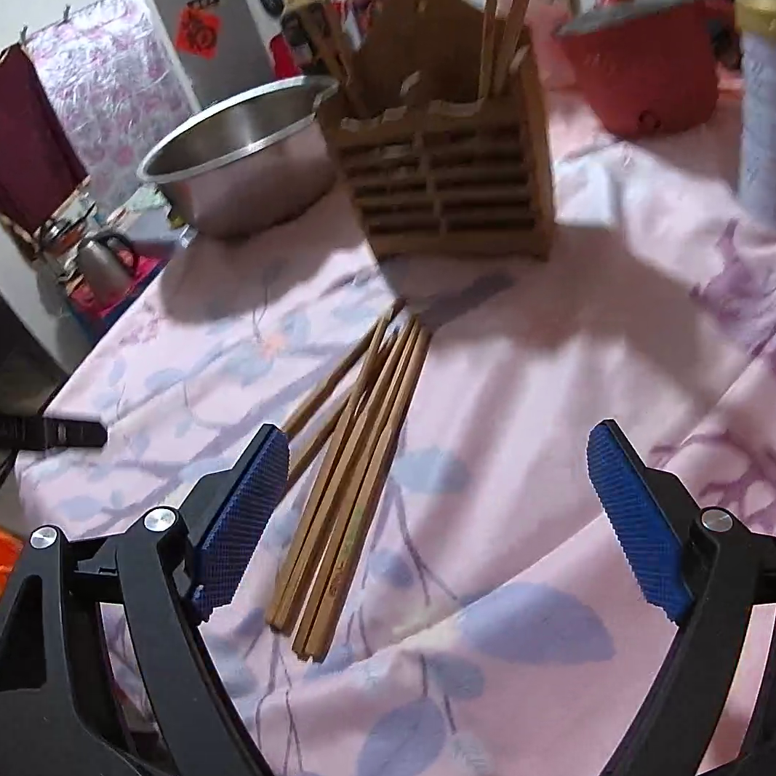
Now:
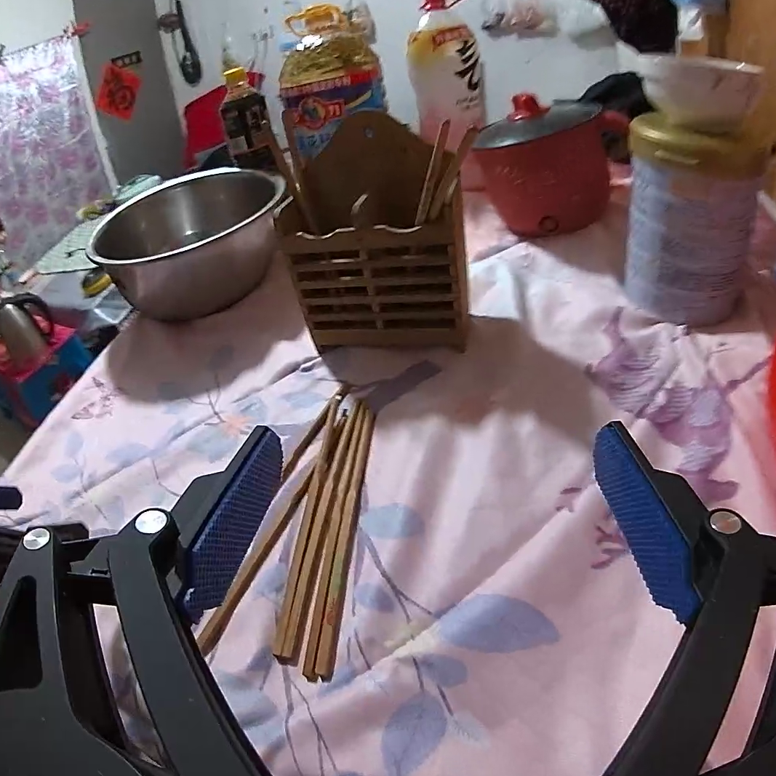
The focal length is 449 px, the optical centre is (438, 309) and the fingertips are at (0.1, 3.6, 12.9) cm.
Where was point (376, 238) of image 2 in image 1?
[432, 121]
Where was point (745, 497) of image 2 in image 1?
out of view
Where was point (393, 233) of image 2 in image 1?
[451, 116]
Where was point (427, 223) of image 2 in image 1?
[490, 99]
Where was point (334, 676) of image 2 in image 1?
[327, 658]
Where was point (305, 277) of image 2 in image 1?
[356, 173]
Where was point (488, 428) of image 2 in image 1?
[566, 357]
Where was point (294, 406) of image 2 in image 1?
[341, 322]
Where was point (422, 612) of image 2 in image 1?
[447, 594]
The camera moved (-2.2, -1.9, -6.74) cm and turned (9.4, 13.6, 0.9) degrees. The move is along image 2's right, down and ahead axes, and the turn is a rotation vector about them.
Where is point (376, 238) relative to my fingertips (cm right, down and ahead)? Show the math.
Same point in image 1: (432, 121)
Lens distortion: small
With the camera's turn undone = (432, 121) rotated by (-9.4, -13.6, -0.9) degrees = (324, 199)
Shift in x = 324 - 376 = -52 px
Pixels from centre = 324 - 438 = -114 px
Depth = (focal length × move right - pixels from centre × move ahead) / shift = (449 × (-2.2) - (-114) × (-6.74)) / (-52) = (-987.8 - 768.36) / (-52) = -1756.16 / (-52) = 33.8 cm
Right of the camera = (x - centre x) × depth / focal length = (376 - 438) × 33.8 / 449 = -4.7 cm
Down from the camera = (y - centre y) × depth / focal length = (238 - 309) × 33.8 / 449 = -5.3 cm
Offset = (right, down, depth) - fingertips = (-4.7, -5.3, 33.8) - (0.1, 3.6, 12.9) = (-4.8, -8.9, 20.9) cm
Between the fingers? no
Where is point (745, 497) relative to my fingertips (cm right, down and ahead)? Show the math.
Same point in image 1: out of view, so can't triangulate
Estimated depth ≈ 21.5 cm
Right of the camera ≈ 19.3 cm
Down from the camera ≈ 11.8 cm
Offset = (right, down, depth) - fingertips = (19.3, 11.8, 21.5) - (0.1, 3.6, 12.9) = (19.2, 8.2, 8.6) cm
Between the fingers? no
